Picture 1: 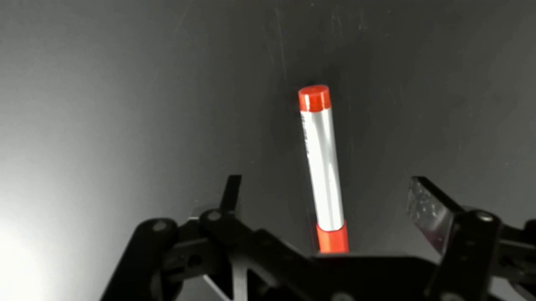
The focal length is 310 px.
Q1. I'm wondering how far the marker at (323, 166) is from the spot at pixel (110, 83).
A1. 12.2 centimetres

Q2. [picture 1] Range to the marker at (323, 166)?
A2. 17.8 centimetres

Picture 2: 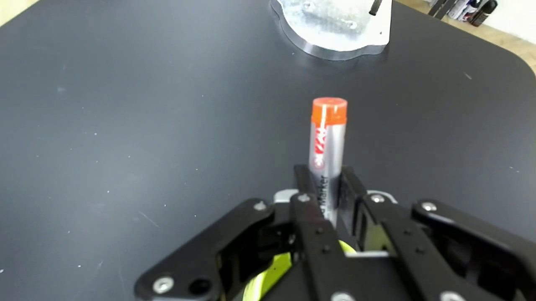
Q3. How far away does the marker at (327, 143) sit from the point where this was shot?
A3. 15.4 centimetres

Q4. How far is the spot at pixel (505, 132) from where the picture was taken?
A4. 43.4 centimetres

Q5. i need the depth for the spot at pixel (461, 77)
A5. 47.5 centimetres

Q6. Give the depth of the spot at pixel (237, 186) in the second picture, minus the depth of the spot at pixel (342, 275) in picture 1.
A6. 24.7 centimetres

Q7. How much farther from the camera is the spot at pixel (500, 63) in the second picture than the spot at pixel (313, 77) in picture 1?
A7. 34.1 centimetres

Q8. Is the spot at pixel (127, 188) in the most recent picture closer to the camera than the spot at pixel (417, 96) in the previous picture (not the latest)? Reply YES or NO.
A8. NO

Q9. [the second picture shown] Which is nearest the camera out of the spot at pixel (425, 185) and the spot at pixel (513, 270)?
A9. the spot at pixel (513, 270)

